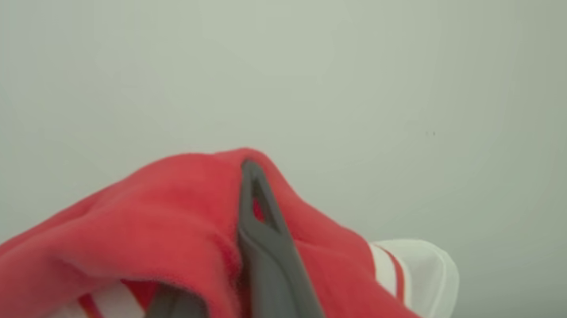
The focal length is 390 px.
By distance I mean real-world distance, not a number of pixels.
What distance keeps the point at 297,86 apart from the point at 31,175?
1.575ft

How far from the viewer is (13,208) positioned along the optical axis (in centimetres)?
63.5

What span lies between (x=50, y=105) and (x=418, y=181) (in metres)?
0.624

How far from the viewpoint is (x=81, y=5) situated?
0.589m

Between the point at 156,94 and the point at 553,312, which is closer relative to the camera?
the point at 156,94

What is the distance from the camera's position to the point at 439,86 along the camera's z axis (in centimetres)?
66.4

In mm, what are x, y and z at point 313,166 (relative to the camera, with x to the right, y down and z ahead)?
(49, 12, 671)

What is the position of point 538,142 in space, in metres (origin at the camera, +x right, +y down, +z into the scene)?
(0.403, -0.024, 0.697)

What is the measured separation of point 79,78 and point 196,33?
206 mm

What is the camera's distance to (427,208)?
70.2 centimetres

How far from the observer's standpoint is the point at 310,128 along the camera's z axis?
65.9 centimetres

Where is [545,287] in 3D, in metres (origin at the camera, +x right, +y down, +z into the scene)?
(0.462, 0.230, 0.749)

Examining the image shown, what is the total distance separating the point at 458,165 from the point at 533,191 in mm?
136

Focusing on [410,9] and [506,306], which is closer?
[410,9]

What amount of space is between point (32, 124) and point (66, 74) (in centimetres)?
10.5

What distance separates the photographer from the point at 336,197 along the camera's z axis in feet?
2.245

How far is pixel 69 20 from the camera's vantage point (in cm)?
59.1

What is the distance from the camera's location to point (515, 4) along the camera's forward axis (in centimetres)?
64.9

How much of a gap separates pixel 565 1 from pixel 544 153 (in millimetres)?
227

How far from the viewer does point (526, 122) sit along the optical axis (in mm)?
688
